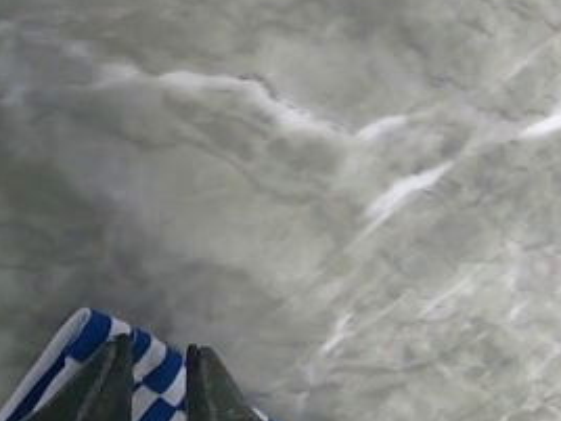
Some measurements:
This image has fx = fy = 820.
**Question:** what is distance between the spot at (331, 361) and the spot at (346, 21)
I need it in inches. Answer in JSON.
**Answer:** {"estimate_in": 2.8}

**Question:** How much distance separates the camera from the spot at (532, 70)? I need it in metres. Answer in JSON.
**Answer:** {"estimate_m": 0.175}

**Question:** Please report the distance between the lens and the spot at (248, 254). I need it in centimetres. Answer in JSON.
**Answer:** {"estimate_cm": 15.7}

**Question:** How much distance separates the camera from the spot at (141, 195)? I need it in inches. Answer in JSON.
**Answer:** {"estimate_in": 5.6}

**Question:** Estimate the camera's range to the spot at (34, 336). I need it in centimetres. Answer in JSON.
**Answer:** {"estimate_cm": 14.2}

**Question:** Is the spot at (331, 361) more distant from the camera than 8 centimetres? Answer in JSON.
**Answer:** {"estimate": true}

